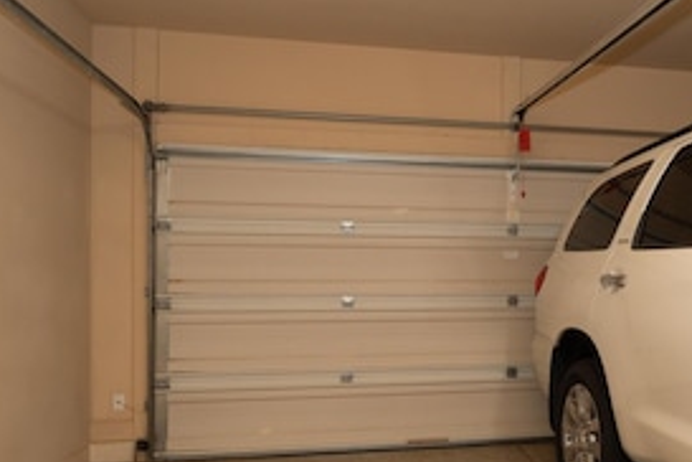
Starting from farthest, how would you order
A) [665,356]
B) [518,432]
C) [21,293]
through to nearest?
[518,432], [21,293], [665,356]

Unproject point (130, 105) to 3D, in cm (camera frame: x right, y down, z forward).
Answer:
(-127, -78, 460)

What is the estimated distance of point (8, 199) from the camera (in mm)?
3758

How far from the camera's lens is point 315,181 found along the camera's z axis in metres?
4.76

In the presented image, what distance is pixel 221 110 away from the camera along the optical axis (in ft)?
15.9

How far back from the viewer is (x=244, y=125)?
191 inches

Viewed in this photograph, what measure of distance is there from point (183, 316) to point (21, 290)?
1.10 metres

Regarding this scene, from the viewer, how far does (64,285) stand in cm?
439

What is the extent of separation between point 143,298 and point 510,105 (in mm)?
2978

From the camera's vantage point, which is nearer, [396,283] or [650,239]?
[650,239]

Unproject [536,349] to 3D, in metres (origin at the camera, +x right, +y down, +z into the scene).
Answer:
(1.12, 0.69, 3.50)

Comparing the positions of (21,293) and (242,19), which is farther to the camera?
(242,19)

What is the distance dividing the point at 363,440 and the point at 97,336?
1919 millimetres

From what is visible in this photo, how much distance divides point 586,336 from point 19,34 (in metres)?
3.30

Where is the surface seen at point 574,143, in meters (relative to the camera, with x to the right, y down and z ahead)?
(1.84, -0.70, 4.81)

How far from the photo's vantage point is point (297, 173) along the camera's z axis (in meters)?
4.77

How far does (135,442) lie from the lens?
473 centimetres

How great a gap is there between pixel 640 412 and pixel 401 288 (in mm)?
2572

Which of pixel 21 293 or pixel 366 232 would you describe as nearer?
pixel 21 293

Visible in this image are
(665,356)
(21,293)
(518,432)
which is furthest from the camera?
(518,432)

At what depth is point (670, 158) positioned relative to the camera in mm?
2490

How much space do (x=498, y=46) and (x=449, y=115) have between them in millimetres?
615

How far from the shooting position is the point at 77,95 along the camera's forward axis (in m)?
4.66
